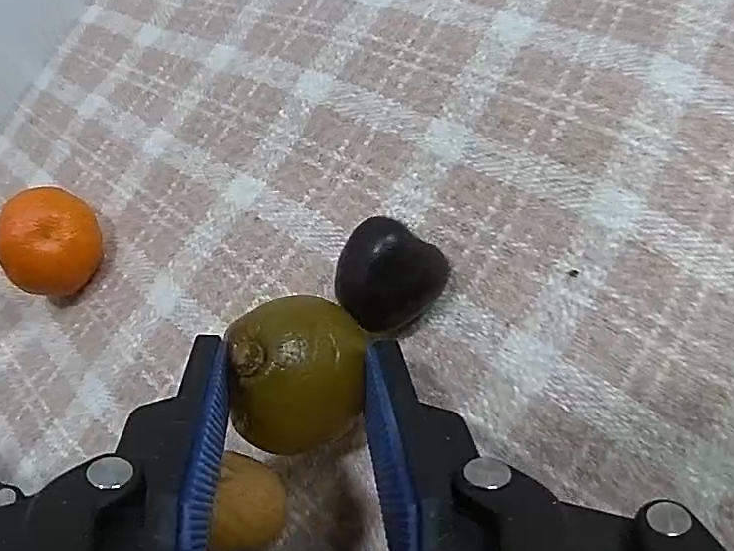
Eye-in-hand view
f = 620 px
The small brownish-yellow fruit at x=248, y=505 lies at roughly 113 millimetres from the camera.
The distance from the camera to the dark small fruit at x=392, y=276 is 127 millimetres.
From the image, the width of the dark small fruit at x=392, y=276 is estimated at 22 millimetres.
